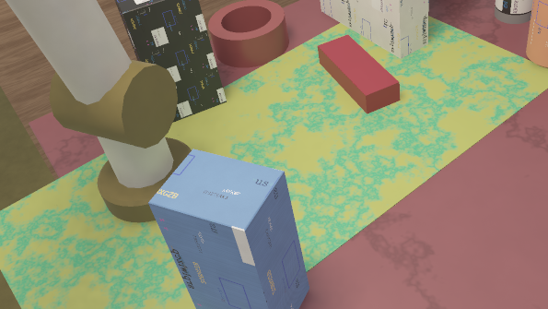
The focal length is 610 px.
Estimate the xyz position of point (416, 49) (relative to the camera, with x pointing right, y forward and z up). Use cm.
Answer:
(20.6, 85.7, 15.1)

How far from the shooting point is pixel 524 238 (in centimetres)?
59.5

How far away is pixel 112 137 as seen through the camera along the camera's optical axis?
2.046 feet

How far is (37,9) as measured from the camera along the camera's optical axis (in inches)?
20.43

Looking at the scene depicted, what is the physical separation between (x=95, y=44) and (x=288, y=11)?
493mm

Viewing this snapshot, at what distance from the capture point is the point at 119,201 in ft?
2.239

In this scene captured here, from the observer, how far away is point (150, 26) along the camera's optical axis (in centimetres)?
73.2

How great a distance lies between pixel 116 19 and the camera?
43.74 inches

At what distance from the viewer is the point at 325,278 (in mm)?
603

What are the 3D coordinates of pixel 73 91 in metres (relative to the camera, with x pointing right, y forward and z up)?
(-0.193, 0.603, 0.061)

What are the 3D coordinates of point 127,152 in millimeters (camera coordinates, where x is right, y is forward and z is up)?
(-154, 655, 2)

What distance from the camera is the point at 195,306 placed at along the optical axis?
1.914 feet

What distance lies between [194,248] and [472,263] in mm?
275

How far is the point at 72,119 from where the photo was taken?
2.067 ft
